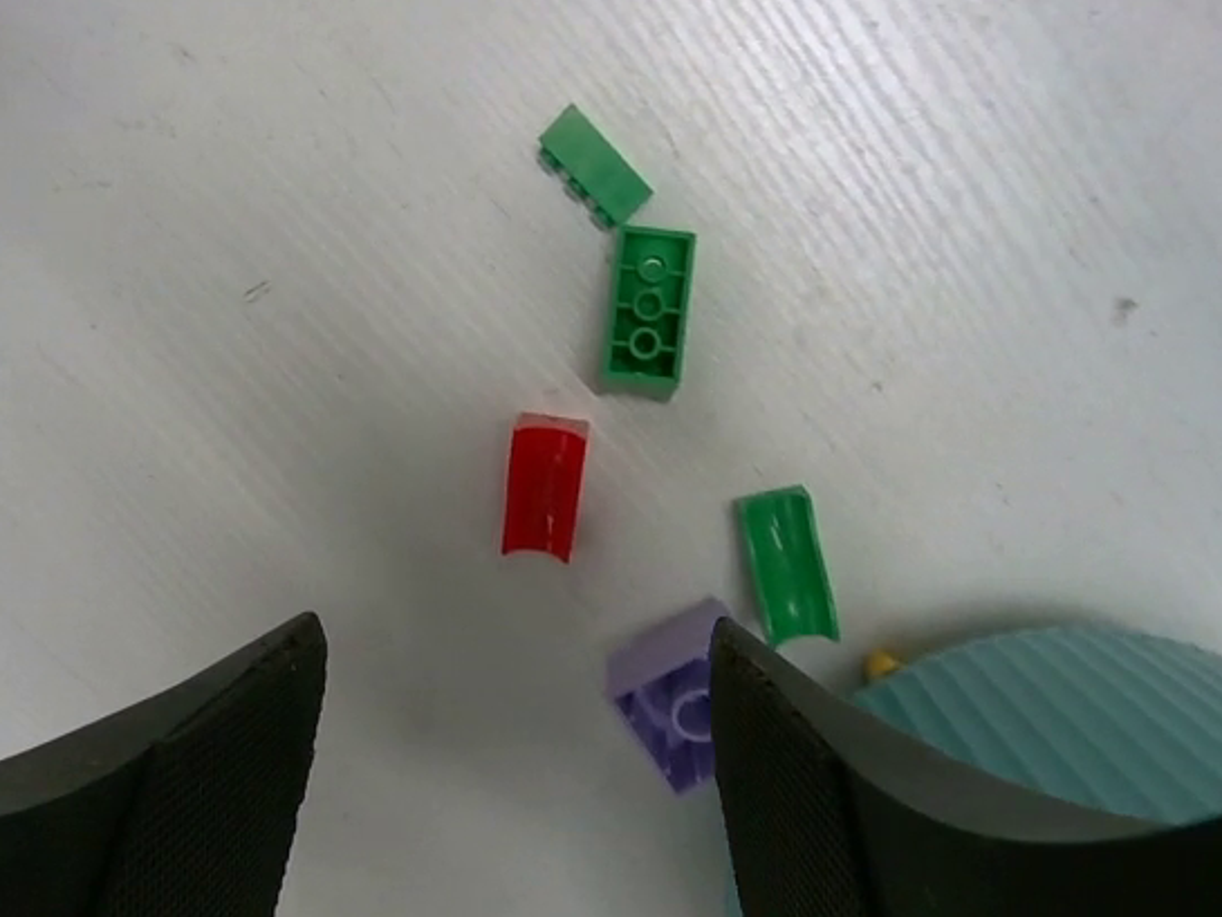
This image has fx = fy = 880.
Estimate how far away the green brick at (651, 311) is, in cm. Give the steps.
True span ≈ 1.6 cm
Endpoints: (611, 307), (687, 316)
Span in pixels = √((687 - 611)² + (316 - 307)²) = 77 px
Distance = focal length · true span / span in pixels = 880 · 1.6 / 77 = 18.3 cm
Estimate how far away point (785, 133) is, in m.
0.18
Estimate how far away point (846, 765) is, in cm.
8.5
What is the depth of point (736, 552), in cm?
20.7
